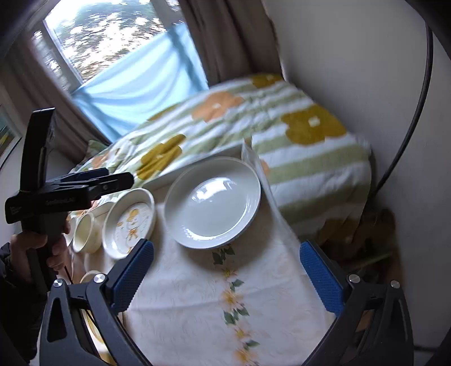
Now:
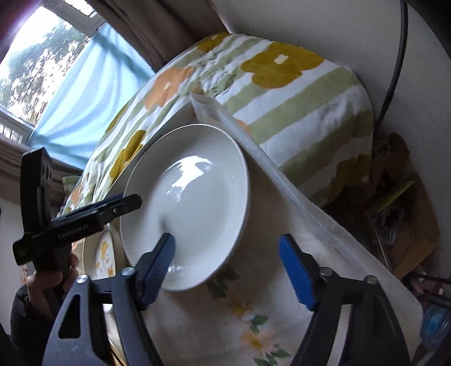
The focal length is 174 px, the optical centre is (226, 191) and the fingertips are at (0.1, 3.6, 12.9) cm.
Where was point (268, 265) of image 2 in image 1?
[253, 251]
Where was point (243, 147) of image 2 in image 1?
[262, 185]
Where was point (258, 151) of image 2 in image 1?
[269, 191]
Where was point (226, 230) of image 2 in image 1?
[235, 225]
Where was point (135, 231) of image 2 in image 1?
[173, 209]
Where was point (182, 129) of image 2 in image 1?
[227, 160]
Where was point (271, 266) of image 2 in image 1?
[255, 253]
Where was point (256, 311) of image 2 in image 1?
[237, 277]
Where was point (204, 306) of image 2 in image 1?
[205, 267]
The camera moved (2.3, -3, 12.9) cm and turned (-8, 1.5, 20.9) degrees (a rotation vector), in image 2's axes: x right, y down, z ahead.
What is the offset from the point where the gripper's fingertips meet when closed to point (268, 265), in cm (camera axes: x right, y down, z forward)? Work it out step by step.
Match in image 1: (253, 251)
Lens distortion: small
Corrected for the turn = (253, 251) rotated by (8, -1.5, -20.9) degrees = (262, 213)
Parallax in y = 213 - 265 = -52 px
Pixels from centre = 213 - 191 = 22 px
Depth = (focal length * move down - pixels from centre * move ahead) / parallax = (174 * (-3) - 22 * 12.9) / (-52) = (-522 - 283.8) / (-52) = -805.8 / (-52) = 15.5 cm
Right of the camera: about 4.1 cm
Down from the camera: about 7.2 cm
Offset = (right, down, depth) - fingertips = (4.1, 7.2, 15.5) - (0.1, 3.6, 12.9) = (4.0, 3.6, 2.6) cm
If I closed now, would that point be between the fingertips? no
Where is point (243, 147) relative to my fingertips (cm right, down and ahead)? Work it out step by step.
Match in image 1: (262, 185)
Lens distortion: small
Corrected for the turn = (262, 185) rotated by (8, -1.5, -20.9) degrees = (249, 149)
Parallax in x = 249 - 243 = 6 px, too small to triangulate
Depth: about 16.0 cm
Right of the camera: about 1.6 cm
Down from the camera: about -4.2 cm
Offset = (right, down, depth) - fingertips = (1.6, -4.2, 16.0) - (0.1, 3.6, 12.9) = (1.5, -7.8, 3.1) cm
If I closed now, would that point be between the fingertips? no
